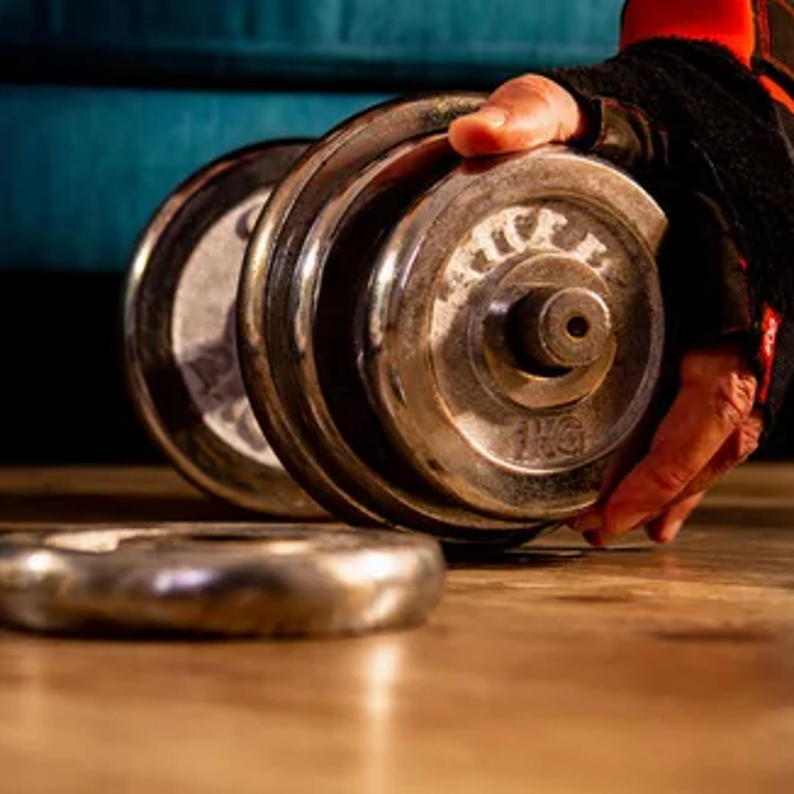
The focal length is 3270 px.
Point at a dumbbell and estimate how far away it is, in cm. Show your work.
Position in the image: (403, 327)
Edges: (125, 317), (661, 337)
Size in pixels = sqrt((661 - 125)^2 + (337 - 317)^2) = 536 px
Physical size ≈ 18.8 cm
Distance = focal length * physical size / size in pixels = 3270 * 18.8 / 536 = 114.7 cm
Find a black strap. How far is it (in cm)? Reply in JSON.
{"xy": [790, 52], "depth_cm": 124.4}
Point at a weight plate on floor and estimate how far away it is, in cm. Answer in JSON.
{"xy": [208, 578], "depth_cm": 96.0}
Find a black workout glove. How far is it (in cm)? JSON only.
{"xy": [722, 154], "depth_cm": 115.9}
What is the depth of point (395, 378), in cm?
111.4
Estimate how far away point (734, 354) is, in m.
1.146
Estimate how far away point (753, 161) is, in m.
1.162
